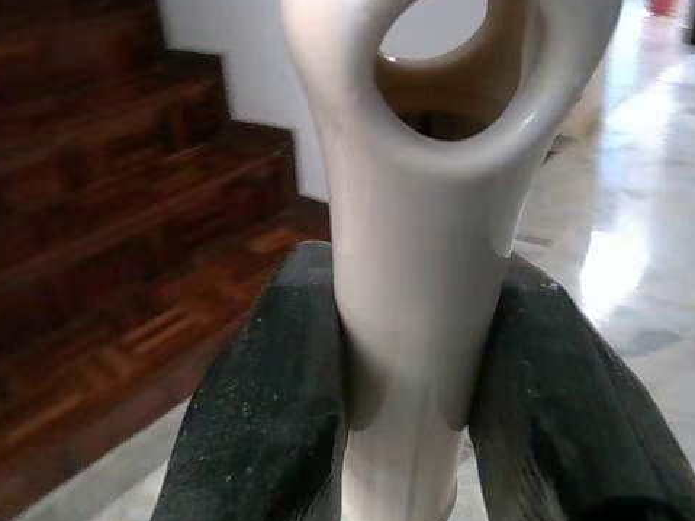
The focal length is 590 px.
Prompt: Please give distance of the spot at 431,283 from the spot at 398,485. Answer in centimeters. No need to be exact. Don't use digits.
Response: Five centimetres

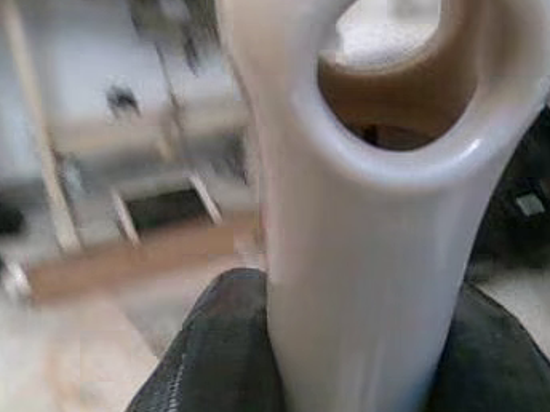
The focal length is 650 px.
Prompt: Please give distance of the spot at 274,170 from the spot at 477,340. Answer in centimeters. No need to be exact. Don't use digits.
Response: Three centimetres

